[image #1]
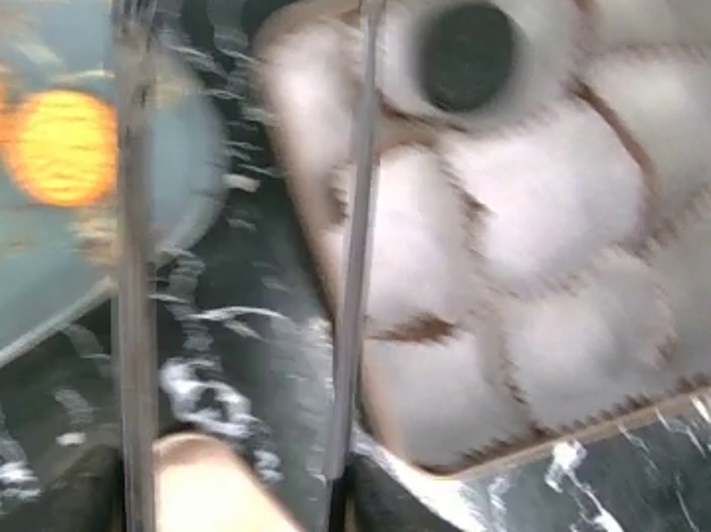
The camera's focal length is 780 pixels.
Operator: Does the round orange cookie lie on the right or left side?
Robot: Left.
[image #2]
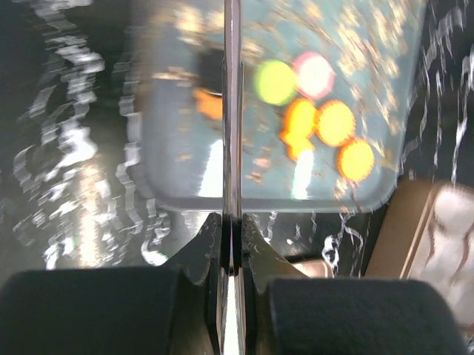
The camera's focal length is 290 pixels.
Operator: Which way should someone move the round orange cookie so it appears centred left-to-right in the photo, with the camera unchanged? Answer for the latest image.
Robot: Left.
